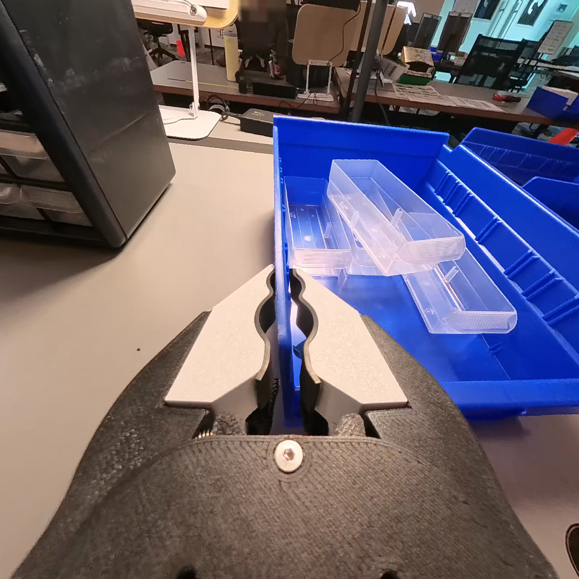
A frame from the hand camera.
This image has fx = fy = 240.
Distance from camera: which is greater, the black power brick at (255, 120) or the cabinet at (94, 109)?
black power brick
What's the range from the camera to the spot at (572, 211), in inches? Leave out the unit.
15.1
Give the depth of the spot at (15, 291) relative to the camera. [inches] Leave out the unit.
8.5
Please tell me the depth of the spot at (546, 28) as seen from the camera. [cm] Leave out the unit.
414.1
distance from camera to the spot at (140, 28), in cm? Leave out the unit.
357.6
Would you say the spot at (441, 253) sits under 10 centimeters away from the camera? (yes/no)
No
